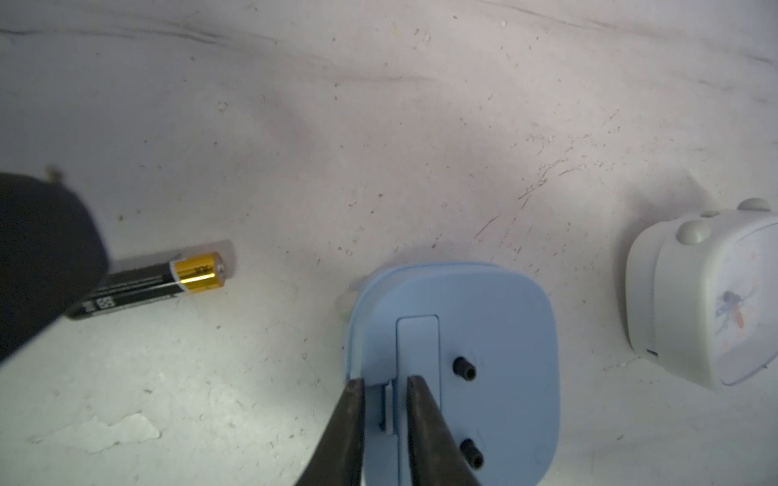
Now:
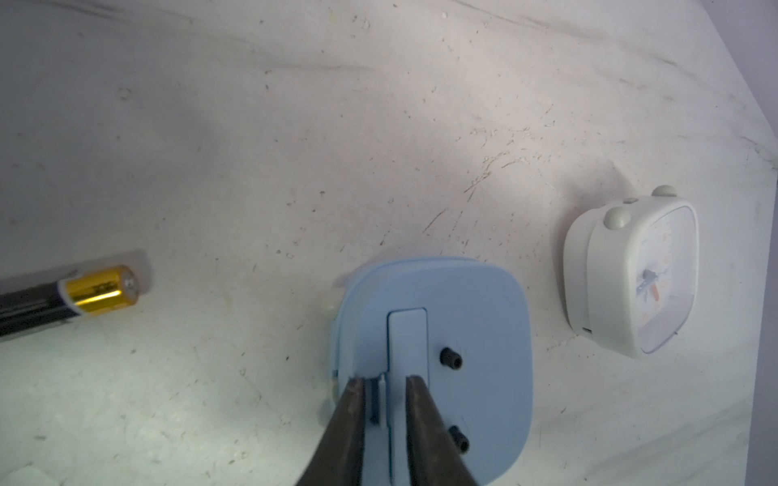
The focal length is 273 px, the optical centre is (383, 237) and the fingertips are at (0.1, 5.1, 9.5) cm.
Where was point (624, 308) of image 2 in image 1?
[699, 333]
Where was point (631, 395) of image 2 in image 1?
[705, 431]
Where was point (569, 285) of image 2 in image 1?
[631, 302]
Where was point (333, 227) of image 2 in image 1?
[389, 228]
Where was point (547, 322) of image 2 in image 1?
[604, 340]
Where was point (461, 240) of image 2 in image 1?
[513, 247]
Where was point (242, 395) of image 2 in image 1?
[303, 376]
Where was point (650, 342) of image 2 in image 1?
[731, 373]
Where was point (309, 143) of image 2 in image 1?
[370, 149]
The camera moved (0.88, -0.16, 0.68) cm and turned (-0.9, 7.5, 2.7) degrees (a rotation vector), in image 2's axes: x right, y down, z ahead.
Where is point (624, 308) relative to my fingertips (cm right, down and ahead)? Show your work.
Same point in image 1: (699, 333)
Lens distortion: small
Corrected for the turn = (699, 333) rotated by (0.9, -7.5, -2.7) degrees = (628, 304)
Parallax in x = 628 - 624 = 4 px, too small to triangulate
Depth by eye ~ 15.7 cm
Right of the camera ~ 13.9 cm
Down from the camera ~ 3.9 cm
Offset = (right, down, depth) - fingertips = (13.9, 3.9, 15.7) - (0.1, 5.1, 9.5) = (13.8, -1.2, 6.2) cm
Is that point where the fingertips would close? no
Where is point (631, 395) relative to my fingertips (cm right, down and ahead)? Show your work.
Same point in image 1: (705, 431)
Lens distortion: small
Corrected for the turn = (705, 431) rotated by (0.9, -7.5, -2.7) degrees = (635, 388)
Parallax in y = 388 - 395 = -7 px, too small to triangulate
Depth by eye ~ 22.7 cm
Right of the camera ~ 20.7 cm
Down from the camera ~ 12.4 cm
Offset = (right, down, depth) - fingertips = (20.7, 12.4, 22.7) - (0.1, 5.1, 9.5) = (20.6, 7.3, 13.2) cm
Is that point where the fingertips would close? no
